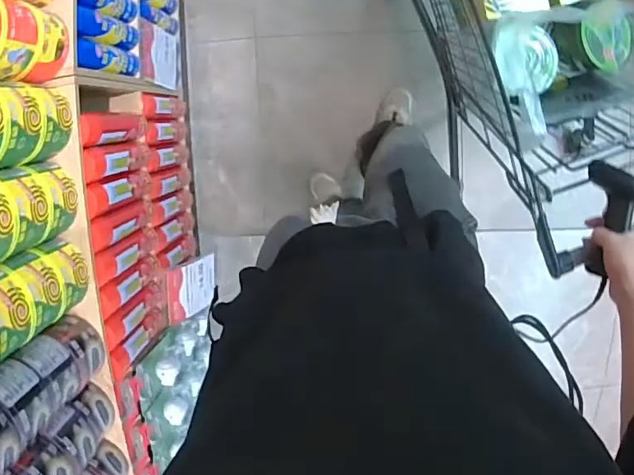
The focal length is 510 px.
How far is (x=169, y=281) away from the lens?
1.25 meters

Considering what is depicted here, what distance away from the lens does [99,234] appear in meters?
0.88

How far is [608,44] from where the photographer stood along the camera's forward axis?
84.0 centimetres

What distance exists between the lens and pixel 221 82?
1.57m

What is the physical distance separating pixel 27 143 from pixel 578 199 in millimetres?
838

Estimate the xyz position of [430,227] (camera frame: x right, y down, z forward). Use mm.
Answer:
(135, -12, 594)

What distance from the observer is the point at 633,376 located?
18.66 inches

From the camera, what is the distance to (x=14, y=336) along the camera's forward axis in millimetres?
635

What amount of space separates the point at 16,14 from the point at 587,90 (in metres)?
1.02

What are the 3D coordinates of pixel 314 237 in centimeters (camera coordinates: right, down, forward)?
(-0.3, 0.0, 63.3)

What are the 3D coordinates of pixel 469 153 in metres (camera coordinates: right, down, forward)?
(0.458, -0.249, 1.459)

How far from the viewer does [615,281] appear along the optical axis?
22.34 inches

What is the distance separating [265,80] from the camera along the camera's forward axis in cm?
154.9

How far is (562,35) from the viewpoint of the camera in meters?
0.93
